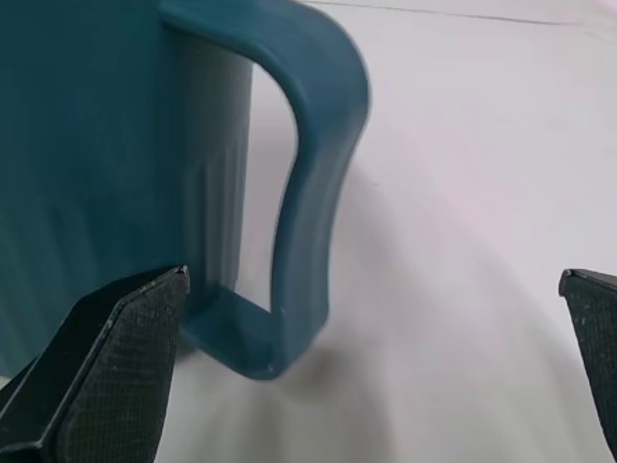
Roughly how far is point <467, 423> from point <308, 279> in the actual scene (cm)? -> I get 6.2 cm.
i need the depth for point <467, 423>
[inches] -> Depth: 5.2 in.
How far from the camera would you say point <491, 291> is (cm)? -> 16.8 cm or so.
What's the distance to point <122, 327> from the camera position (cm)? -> Maybe 7.2 cm.
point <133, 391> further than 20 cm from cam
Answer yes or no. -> no
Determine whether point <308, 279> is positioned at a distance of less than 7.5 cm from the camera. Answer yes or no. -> no
